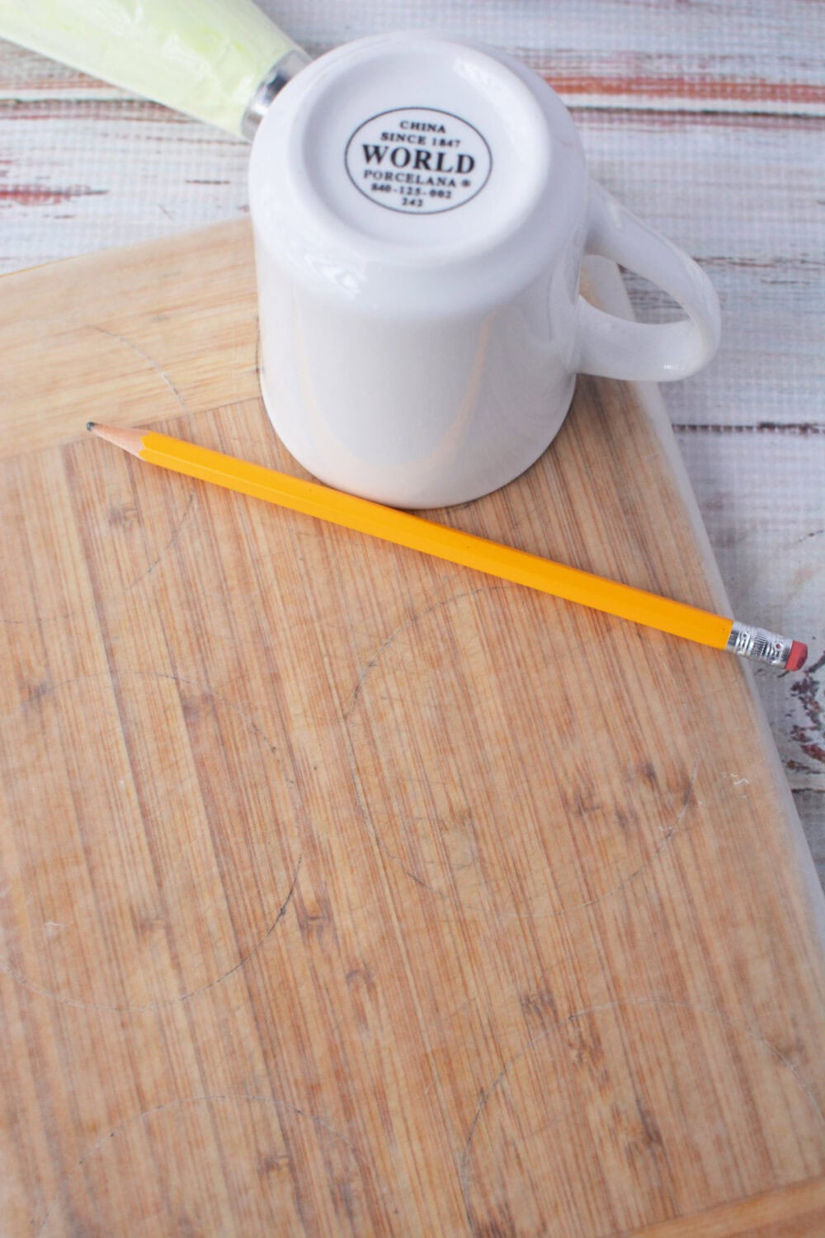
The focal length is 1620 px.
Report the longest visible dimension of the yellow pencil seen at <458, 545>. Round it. About 19 cm.
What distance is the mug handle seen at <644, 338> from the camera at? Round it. About 41 cm.
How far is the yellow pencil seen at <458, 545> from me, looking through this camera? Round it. About 41 cm.
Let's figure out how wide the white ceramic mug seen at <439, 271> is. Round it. About 9 cm.
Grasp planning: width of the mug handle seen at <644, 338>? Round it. About 3 cm.
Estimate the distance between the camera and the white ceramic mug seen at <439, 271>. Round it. About 34 cm.
